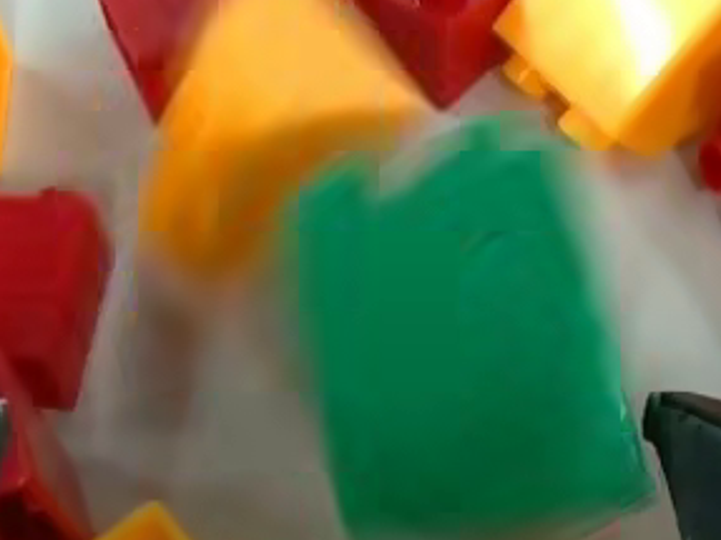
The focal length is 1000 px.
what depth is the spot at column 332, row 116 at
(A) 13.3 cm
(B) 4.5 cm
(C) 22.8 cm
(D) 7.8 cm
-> A
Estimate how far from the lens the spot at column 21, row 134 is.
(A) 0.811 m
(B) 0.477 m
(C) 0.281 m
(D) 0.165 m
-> D
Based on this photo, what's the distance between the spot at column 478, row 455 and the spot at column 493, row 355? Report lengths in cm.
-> 1.1 cm
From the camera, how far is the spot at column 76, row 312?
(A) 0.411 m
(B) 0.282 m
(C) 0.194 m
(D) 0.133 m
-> D
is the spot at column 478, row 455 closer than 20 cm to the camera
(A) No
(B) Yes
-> B
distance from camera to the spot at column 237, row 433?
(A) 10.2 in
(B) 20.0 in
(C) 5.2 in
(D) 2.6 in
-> C
